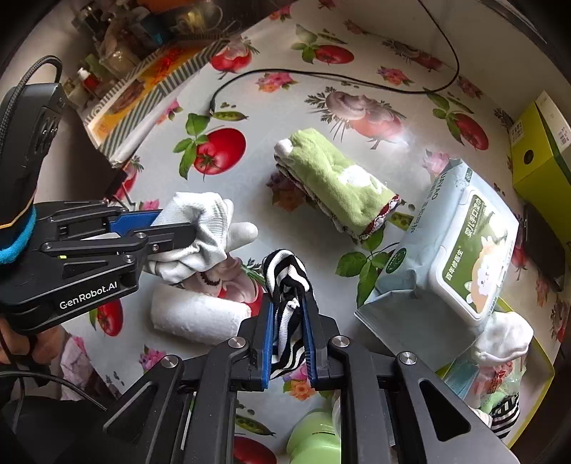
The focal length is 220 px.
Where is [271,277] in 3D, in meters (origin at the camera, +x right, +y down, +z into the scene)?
(-0.008, 0.019, 0.120)

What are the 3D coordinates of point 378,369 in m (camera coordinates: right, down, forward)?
(0.035, 0.047, 0.067)

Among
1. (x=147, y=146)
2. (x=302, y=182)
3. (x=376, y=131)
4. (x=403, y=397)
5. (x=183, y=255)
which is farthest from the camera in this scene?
(x=147, y=146)

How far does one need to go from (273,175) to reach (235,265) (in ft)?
0.319

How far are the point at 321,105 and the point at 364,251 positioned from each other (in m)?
0.184

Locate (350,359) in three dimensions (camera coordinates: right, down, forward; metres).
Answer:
(0.023, 0.042, 0.068)

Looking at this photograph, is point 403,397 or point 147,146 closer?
point 403,397

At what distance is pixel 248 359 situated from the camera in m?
0.075

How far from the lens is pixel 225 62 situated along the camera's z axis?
0.245 m

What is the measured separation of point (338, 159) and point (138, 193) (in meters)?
0.250

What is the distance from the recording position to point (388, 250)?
185mm

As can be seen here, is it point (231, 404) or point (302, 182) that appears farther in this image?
point (302, 182)

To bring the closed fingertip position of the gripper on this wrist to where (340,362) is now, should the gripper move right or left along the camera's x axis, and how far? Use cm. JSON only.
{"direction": "right", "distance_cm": 2.0}

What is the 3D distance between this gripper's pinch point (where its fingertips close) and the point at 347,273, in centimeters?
7.8

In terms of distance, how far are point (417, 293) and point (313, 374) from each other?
0.309 ft

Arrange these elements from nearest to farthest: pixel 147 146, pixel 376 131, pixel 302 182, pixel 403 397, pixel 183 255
pixel 403 397 < pixel 183 255 < pixel 302 182 < pixel 376 131 < pixel 147 146

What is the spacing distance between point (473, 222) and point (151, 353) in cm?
33.2

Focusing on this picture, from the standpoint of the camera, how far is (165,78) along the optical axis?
0.257 meters

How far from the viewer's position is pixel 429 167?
19.6 cm

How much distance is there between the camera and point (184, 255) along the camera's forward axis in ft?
0.499

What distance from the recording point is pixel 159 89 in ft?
0.874

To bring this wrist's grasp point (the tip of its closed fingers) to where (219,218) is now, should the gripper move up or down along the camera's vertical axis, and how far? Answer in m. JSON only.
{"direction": "up", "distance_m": 0.055}

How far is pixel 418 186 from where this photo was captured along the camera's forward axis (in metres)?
0.193

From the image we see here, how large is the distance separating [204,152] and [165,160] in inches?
2.39

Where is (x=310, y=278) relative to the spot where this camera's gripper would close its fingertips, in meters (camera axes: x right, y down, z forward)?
(0.021, -0.005, 0.060)

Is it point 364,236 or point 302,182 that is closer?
point 364,236

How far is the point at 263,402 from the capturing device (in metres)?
0.169
